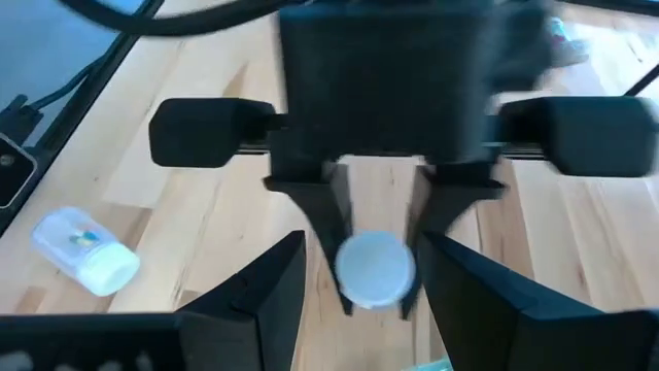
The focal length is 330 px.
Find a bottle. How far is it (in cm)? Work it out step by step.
Location: (76, 243)
Opposite edges: (43, 218), (126, 282)
Apparent size = √((126 - 43)² + (282 - 218)²) = 105 px
Physical size ≈ 6.7 cm
Distance from the camera = focal length · physical size / apparent size = 330 · 6.7 / 105 = 21.1 cm
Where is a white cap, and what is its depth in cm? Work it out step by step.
Location: (374, 257)
Opposite edges: (366, 232), (384, 306)
Apparent size = √((384 - 366)² + (306 - 232)²) = 76 px
Physical size ≈ 2.9 cm
Distance from the camera = focal length · physical size / apparent size = 330 · 2.9 / 76 = 12.6 cm
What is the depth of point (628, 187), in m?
0.32
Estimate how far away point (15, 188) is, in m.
0.24
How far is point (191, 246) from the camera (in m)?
0.25
